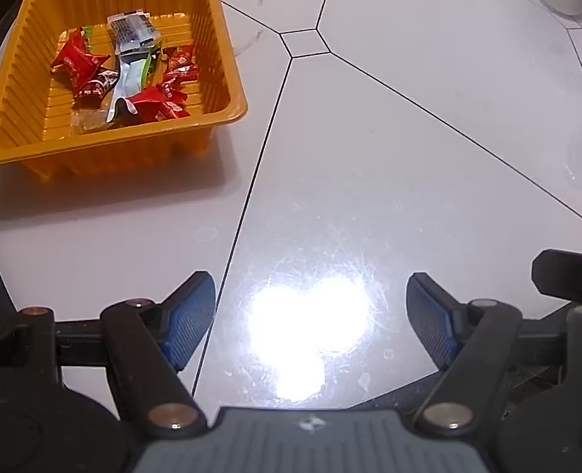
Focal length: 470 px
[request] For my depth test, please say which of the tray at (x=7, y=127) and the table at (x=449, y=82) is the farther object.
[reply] table
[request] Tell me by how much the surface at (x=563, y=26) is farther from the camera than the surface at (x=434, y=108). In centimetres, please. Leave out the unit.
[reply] 11.9
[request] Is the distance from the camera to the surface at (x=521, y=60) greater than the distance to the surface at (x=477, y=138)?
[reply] Yes.
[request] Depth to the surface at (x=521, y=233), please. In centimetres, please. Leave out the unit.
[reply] 38.3
